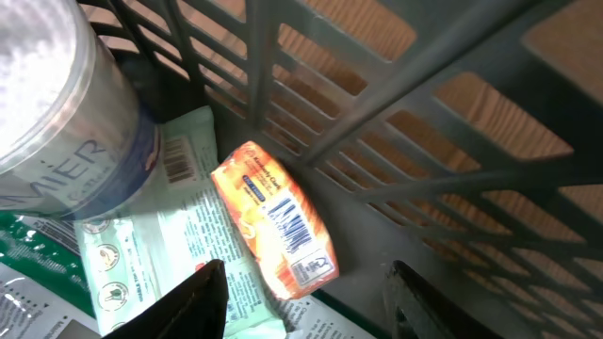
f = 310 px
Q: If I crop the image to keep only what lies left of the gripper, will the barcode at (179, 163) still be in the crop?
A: yes
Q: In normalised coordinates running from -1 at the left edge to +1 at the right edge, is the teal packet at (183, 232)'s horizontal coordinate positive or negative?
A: negative
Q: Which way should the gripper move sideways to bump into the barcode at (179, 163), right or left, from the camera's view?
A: left
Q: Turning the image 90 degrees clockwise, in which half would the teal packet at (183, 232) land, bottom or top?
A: top
